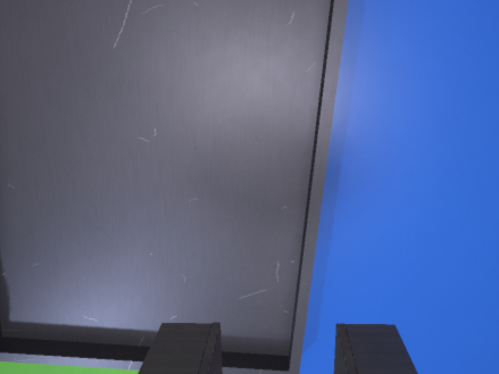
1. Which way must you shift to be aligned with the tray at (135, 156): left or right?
Left.
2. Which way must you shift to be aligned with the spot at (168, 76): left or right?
Left.
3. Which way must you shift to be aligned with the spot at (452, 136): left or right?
Right.
